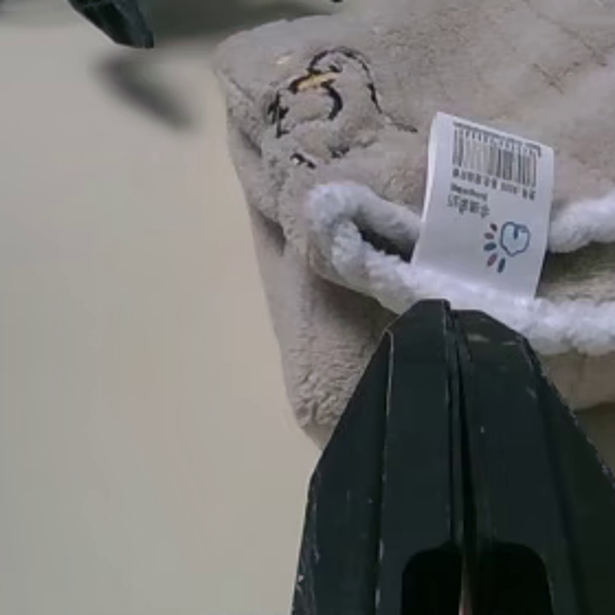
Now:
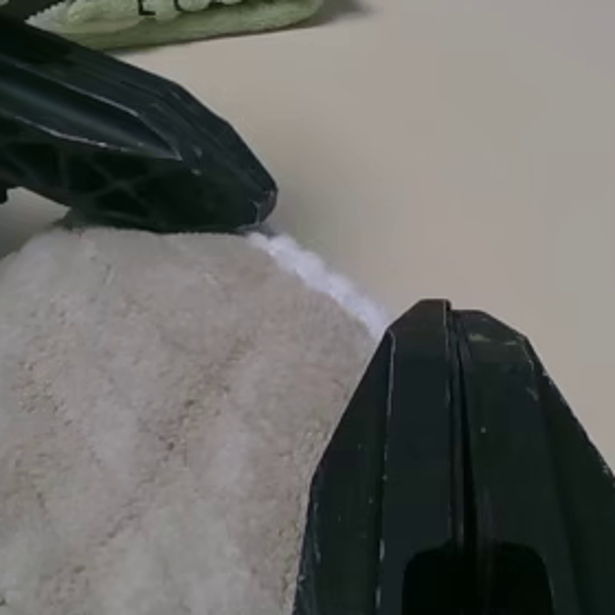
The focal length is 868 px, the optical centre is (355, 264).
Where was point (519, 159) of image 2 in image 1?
out of view
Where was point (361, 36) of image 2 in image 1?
out of view
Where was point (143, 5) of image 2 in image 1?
out of view
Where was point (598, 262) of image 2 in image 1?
out of view
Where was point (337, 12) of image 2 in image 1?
out of view
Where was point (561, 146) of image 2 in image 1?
out of view
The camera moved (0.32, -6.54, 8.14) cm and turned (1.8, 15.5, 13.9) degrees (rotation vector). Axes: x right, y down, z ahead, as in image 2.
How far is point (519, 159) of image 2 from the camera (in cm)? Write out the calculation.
Same point in image 1: out of view, so can't triangulate
Depth by eye: about 28.1 cm
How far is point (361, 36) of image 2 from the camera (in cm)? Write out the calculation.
Same point in image 1: out of view, so can't triangulate
Depth by eye: about 36.4 cm
